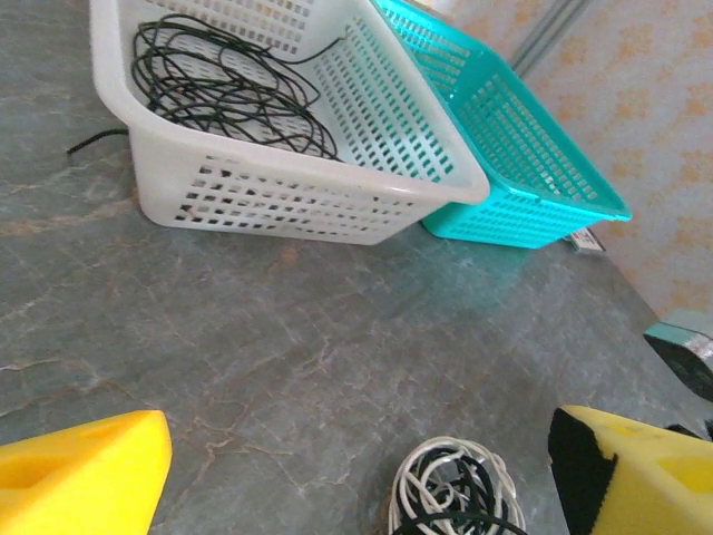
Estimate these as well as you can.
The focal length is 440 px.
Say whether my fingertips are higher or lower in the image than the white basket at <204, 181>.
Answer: lower
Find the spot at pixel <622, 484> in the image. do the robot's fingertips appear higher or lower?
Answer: higher
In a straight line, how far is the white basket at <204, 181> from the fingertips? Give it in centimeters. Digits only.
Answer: 18.5
